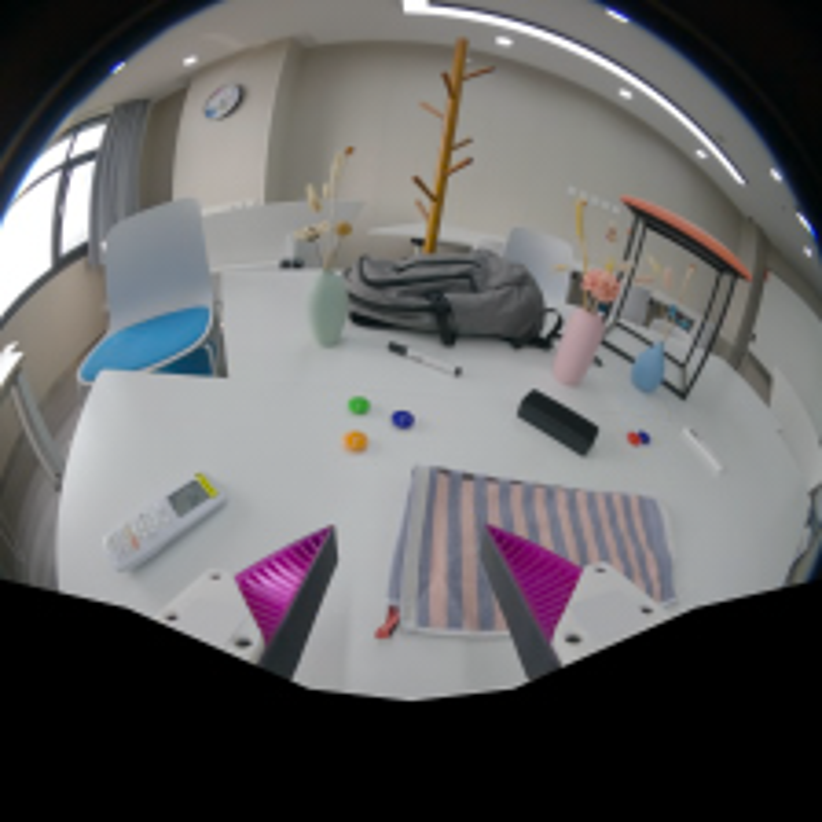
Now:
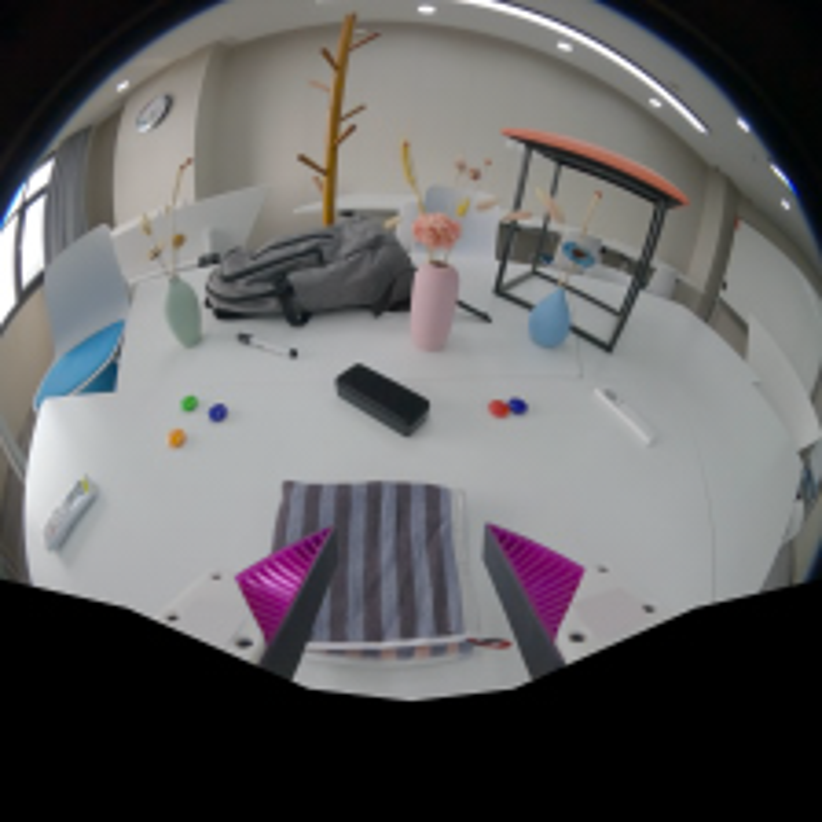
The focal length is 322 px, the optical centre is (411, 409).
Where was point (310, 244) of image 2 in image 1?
[460, 268]
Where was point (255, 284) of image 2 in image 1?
[408, 296]
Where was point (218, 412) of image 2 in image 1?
[401, 419]
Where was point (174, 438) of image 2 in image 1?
[350, 441]
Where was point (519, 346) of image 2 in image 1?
[627, 389]
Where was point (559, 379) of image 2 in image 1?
[659, 419]
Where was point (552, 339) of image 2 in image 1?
[649, 385]
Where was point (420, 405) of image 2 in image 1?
[590, 430]
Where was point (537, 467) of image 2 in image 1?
[664, 485]
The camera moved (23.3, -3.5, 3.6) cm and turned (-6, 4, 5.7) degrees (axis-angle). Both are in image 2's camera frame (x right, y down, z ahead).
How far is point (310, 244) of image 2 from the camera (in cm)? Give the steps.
Match in image 1: (460, 268)
Lens distortion: too large to triangulate
Estimated depth ≈ 56.3 cm
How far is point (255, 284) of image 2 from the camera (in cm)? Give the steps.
Match in image 1: (408, 296)
Lens distortion: too large to triangulate
Estimated depth ≈ 54.0 cm
